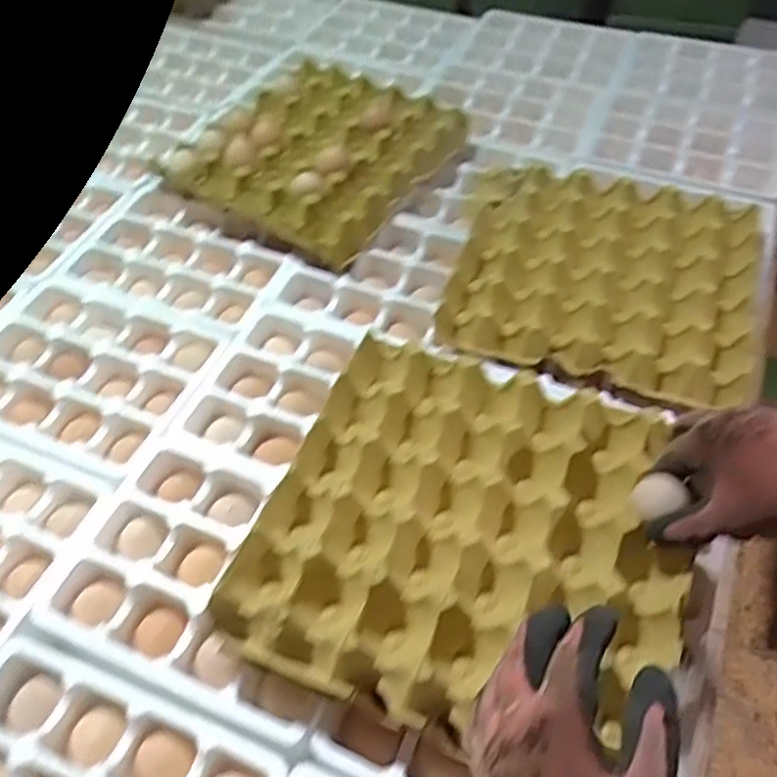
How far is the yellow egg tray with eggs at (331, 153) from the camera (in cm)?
90.2
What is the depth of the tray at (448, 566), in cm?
51.2
